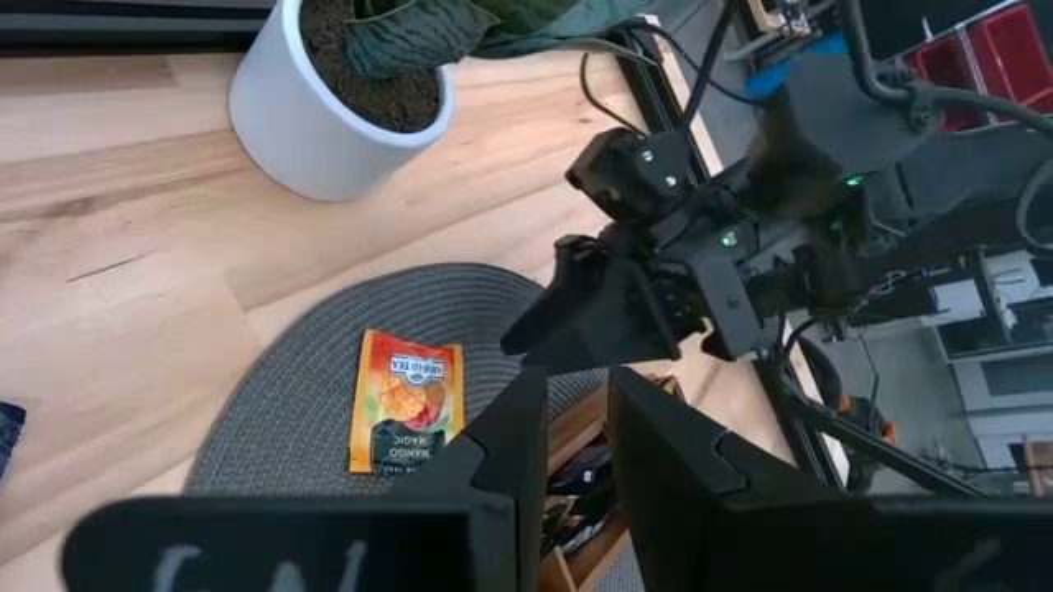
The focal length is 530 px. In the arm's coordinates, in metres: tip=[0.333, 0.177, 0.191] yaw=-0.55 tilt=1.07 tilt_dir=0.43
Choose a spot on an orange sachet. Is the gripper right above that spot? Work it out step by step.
Orange sachet: pixel (407, 416)
Where the gripper would land: (241, 487)
Offset right in the picture ≈ 0.074 m
Offset up in the picture ≈ 0.043 m
Picture right, in the arm's axes = (cos(yaw), sin(yaw)) = (cos(-0.55), sin(-0.55)) = (0.853, -0.523)
Picture up, in the arm's axes = (-sin(yaw), cos(yaw)) = (0.523, 0.853)
Move = offset right × picture right + offset up × picture up = 0.074 × (0.853, -0.523) + 0.043 × (0.523, 0.853) = (0.086, -0.002) m
Goal = tip + move = (0.333, 0.177) + (0.086, -0.002) = (0.419, 0.175) m
Length of the move = √(0.086² + (-0.002)²) = 0.086 m
Lined up (within 0.02 m)? 0.086 ≥ 0.02, so no
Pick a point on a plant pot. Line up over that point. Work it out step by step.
Plant pot: pixel (316, 147)
Where the gripper would land: (241, 487)
Offset right in the picture ≈ -0.018 m (measured in the arm's xy plane; from this camera angle, the point appears right of the landing spot)
Offset up in the picture ≈ 0.151 m
Picture right, in the arm's axes = (cos(yaw), sin(yaw)) = (cos(-0.55), sin(-0.55)) = (0.853, -0.523)
Picture up, in the arm's axes = (-sin(yaw), cos(yaw)) = (0.523, 0.853)
Move = offset right × picture right + offset up × picture up = -0.018 × (0.853, -0.523) + 0.151 × (0.523, 0.853) = (0.064, 0.138) m
Goal = tip + move = (0.333, 0.177) + (0.064, 0.138) = (0.397, 0.315) m
Length of the move = √(0.064² + 0.138²) = 0.152 m
Lined up before moving (within 0.02 m)? 0.152 ≥ 0.02, so no
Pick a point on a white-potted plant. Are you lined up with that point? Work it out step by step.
White-potted plant: pixel (341, 89)
Where the gripper would land: (241, 487)
Offset right in the picture ≈ -0.022 m (measured in the arm's xy plane; from this camera angle, the point appears right of the landing spot)
Offset up in the picture ≈ 0.166 m
Picture right, in the arm's axes = (cos(yaw), sin(yaw)) = (cos(-0.55), sin(-0.55)) = (0.853, -0.523)
Picture up, in the arm's axes = (-sin(yaw), cos(yaw)) = (0.523, 0.853)
Move = offset right × picture right + offset up × picture up = -0.022 × (0.853, -0.523) + 0.166 × (0.523, 0.853) = (0.068, 0.153) m
Goal = tip + move = (0.333, 0.177) + (0.068, 0.153) = (0.401, 0.330) m
Length of the move = √(0.068² + 0.153²) = 0.167 m
Lined up (within 0.02 m)? 0.167 ≥ 0.02, so no
